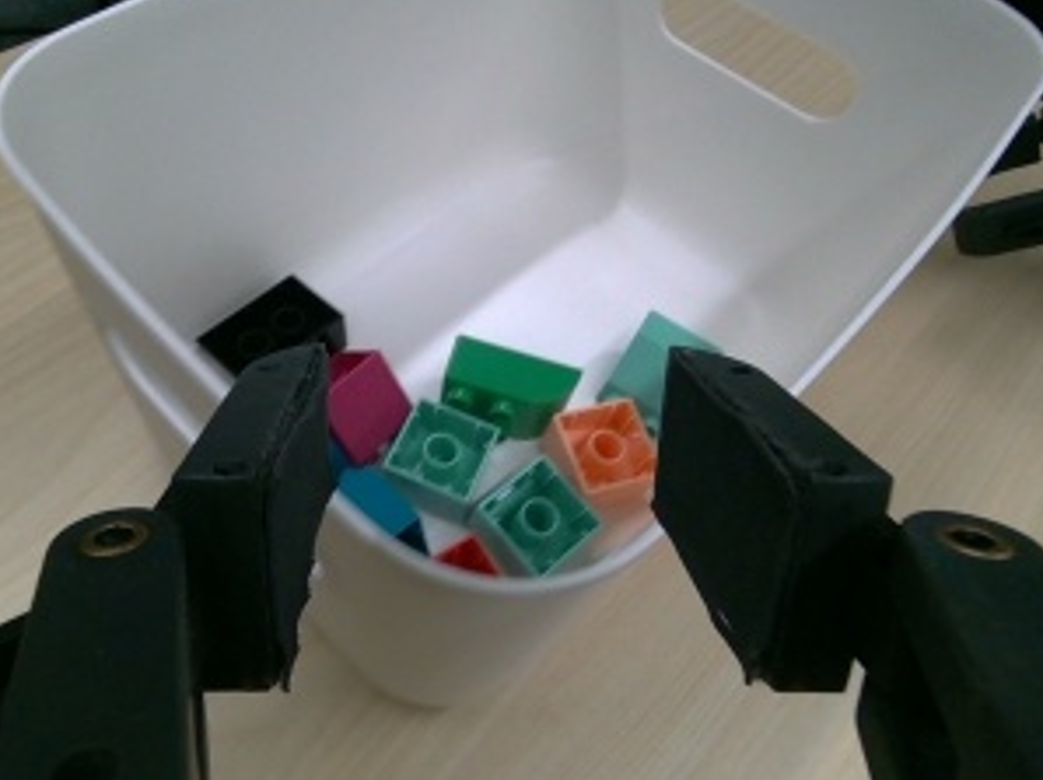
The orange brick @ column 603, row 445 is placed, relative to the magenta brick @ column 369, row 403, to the right in this shot.
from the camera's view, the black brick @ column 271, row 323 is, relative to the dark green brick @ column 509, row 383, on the left.
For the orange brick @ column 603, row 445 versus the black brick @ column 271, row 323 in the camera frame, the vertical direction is down.
